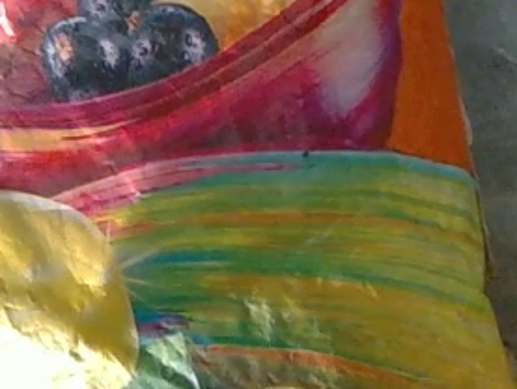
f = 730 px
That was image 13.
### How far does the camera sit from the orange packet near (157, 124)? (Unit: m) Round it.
approximately 0.08 m

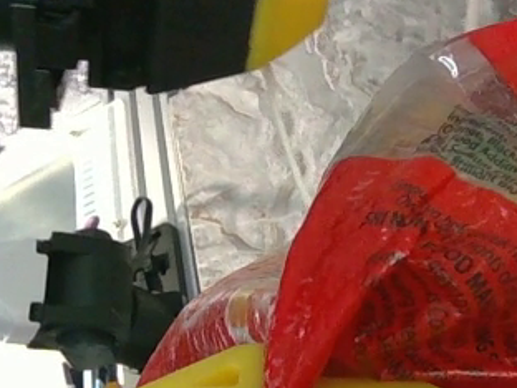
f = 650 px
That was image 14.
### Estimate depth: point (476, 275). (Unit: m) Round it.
approximately 0.08 m

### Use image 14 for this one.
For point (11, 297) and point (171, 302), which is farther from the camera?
point (171, 302)

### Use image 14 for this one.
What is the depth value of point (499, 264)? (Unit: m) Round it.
approximately 0.08 m

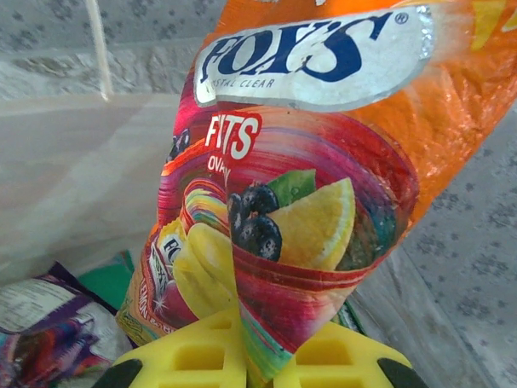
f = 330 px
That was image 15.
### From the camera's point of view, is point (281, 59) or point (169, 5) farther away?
point (169, 5)

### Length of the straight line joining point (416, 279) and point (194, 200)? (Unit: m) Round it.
approximately 0.54 m

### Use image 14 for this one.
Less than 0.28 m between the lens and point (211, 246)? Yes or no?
no

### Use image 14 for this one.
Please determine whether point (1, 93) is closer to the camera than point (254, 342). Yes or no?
no

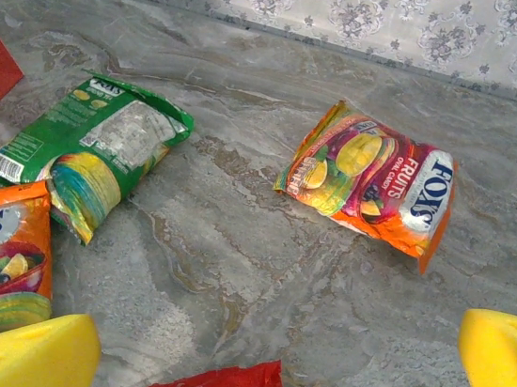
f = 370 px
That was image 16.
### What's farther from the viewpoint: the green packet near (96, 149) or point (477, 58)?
point (477, 58)

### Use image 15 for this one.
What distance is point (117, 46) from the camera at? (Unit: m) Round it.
approximately 0.51 m

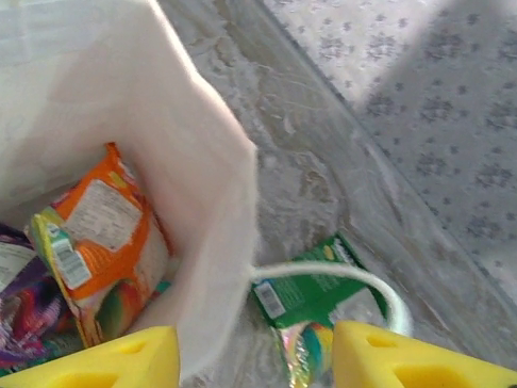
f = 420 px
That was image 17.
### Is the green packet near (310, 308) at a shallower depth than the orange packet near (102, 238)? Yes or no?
no

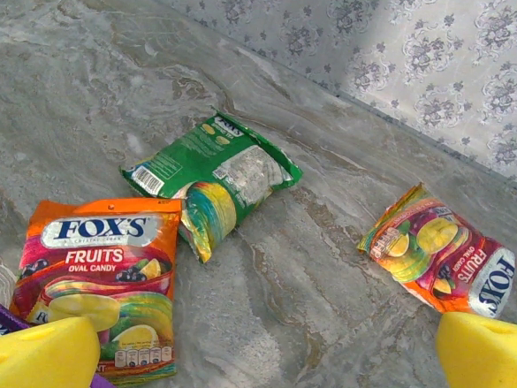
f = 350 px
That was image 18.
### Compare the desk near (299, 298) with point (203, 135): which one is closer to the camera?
the desk near (299, 298)

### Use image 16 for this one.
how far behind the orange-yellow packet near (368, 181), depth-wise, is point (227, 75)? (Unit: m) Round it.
approximately 0.11 m

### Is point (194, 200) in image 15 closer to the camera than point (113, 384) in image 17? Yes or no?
no

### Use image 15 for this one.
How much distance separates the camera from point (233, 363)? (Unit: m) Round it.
approximately 0.06 m

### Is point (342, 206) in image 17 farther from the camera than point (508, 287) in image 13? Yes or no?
yes

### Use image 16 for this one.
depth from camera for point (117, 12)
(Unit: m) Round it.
approximately 0.48 m

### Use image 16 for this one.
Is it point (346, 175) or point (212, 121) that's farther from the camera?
point (212, 121)

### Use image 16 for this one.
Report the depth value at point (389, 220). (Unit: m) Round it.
approximately 0.31 m

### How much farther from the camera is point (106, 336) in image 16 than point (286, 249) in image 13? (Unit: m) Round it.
0.20 m

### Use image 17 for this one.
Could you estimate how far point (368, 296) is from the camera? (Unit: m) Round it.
approximately 0.48 m

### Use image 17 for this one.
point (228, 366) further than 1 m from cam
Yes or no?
no

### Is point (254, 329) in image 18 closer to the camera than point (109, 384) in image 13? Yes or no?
no

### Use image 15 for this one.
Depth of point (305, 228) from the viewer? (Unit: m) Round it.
approximately 0.06 m

